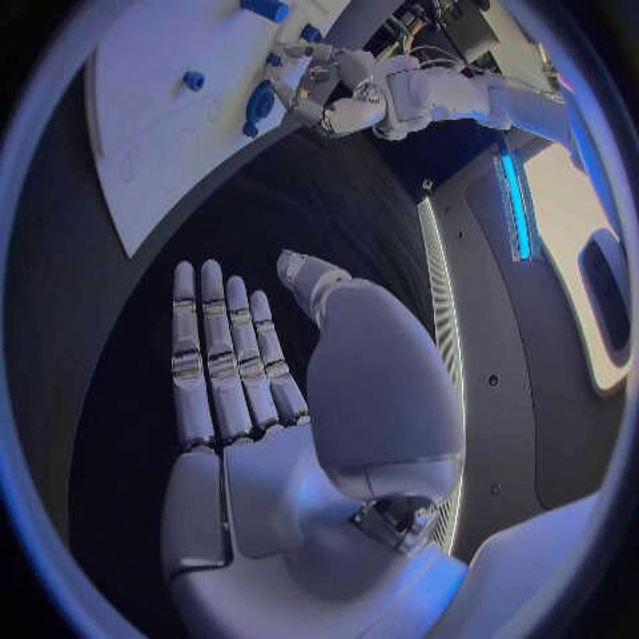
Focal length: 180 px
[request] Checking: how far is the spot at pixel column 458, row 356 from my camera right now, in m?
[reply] 1.41 m
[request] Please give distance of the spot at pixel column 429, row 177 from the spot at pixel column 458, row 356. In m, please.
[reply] 2.62 m
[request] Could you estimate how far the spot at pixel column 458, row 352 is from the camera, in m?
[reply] 1.43 m
